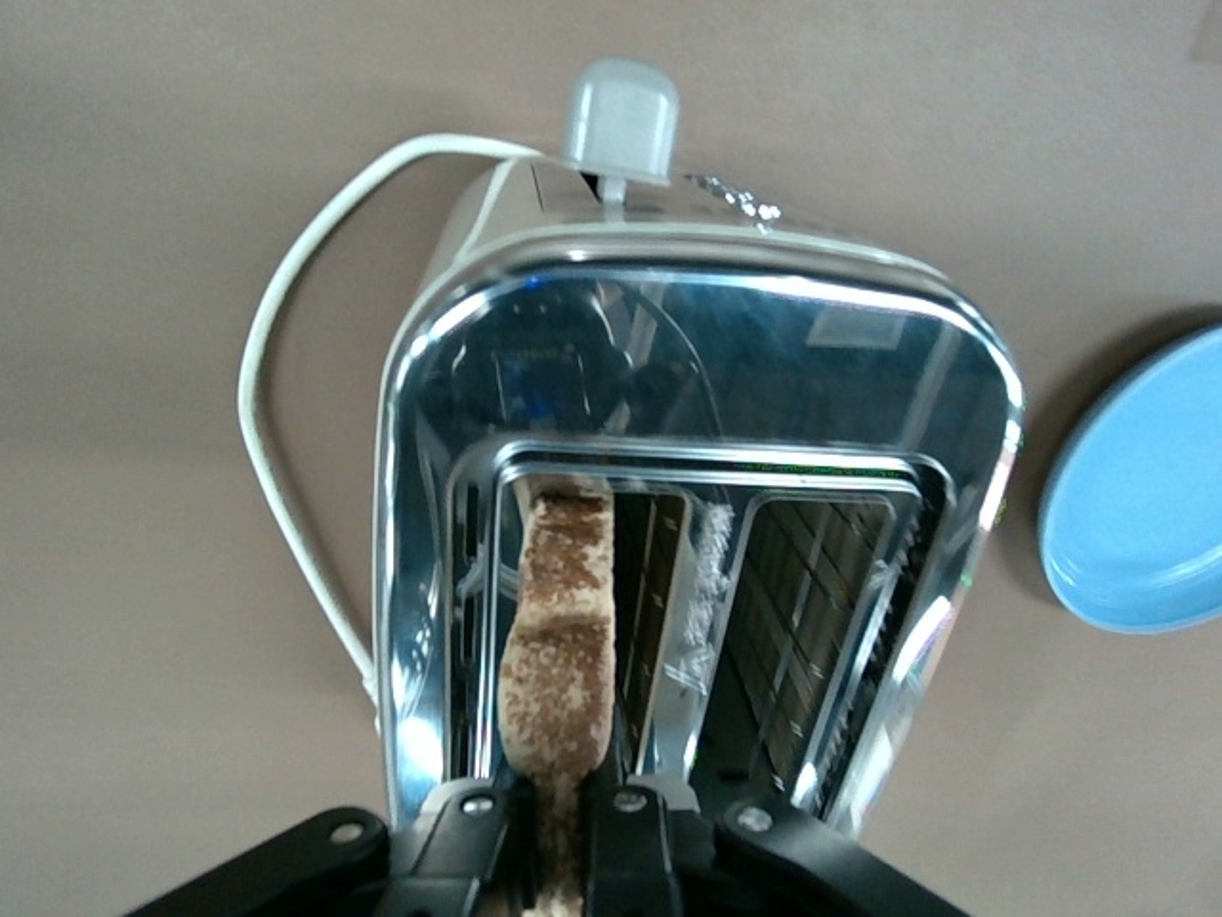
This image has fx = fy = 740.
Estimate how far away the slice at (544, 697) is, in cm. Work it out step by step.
True size ≈ 2.2 cm
Edges: (497, 695), (613, 700)
Size in the image = √((613 - 497)² + (700 - 695)²) = 116 px
Depth = focal length × true size / size in the image = 740 × 2.2 / 116 = 14.0 cm
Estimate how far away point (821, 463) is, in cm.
16.7
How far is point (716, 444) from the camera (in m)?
0.162
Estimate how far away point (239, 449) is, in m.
0.336
